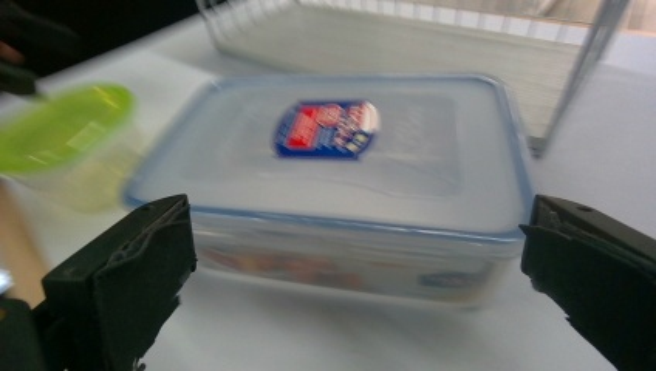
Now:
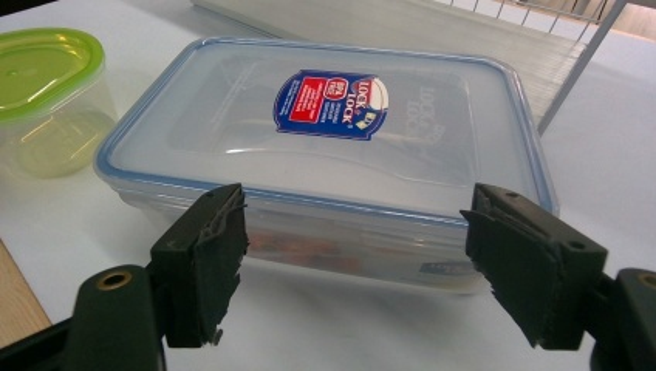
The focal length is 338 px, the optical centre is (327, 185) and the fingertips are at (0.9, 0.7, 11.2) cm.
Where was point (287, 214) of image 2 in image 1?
[281, 233]
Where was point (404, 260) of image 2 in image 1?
[400, 273]
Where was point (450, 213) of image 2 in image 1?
[439, 225]
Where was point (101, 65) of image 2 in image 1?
[133, 112]
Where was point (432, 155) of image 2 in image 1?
[420, 171]
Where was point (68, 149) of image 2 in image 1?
[105, 186]
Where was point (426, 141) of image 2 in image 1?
[414, 158]
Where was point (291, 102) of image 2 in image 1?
[288, 131]
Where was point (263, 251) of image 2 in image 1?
[270, 270]
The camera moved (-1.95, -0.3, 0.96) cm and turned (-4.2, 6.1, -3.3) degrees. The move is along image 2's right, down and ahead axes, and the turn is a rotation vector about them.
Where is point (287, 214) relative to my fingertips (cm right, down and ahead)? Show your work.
Same point in image 1: (281, 233)
Lens distortion: small
Without the rotation = (281, 233) rotated by (4.2, -6.1, 3.3) degrees = (242, 205)
Shift in x = 242 - 287 = -45 px
Pixels from centre = 242 - 327 = -85 px
Depth = (focal length * move right - pixels from centre * move ahead) / shift = (338 * (-1.95) - (-85) * 0.96) / (-45) = (-659.1 - (-81.6)) / (-45) = -577.5 / (-45) = 12.8 cm
Right of the camera = (x - centre x) * depth / focal length = (287 - 327) * 12.8 / 338 = -1.5 cm
Down from the camera = (y - centre y) * depth / focal length = (214 - 185) * 12.8 / 338 = 1.1 cm
Offset = (right, down, depth) - fingertips = (-1.5, 1.1, 12.8) - (0.9, 0.7, 11.2) = (-2.4, 0.4, 1.6) cm
Between the fingers? maybe
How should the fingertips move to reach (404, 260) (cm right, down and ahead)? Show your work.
Same point in image 1: (400, 273)
Lens distortion: small
Without the rotation = (400, 273) rotated by (4.2, -6.1, 3.3) degrees = (358, 249)
Shift in x = 358 - 404 = -46 px
Pixels from centre = 358 - 327 = 31 px
Depth = (focal length * move right - pixels from centre * move ahead) / shift = (338 * (-1.95) - 31 * 0.96) / (-46) = (-659.1 - 29.76) / (-46) = -688.86 / (-46) = 15.0 cm
Right of the camera = (x - centre x) * depth / focal length = (404 - 327) * 15.0 / 338 = 3.4 cm
Down from the camera = (y - centre y) * depth / focal length = (260 - 185) * 15.0 / 338 = 3.3 cm
Offset = (right, down, depth) - fingertips = (3.4, 3.3, 15.0) - (0.9, 0.7, 11.2) = (2.5, 2.6, 3.8) cm
Between the fingers? no
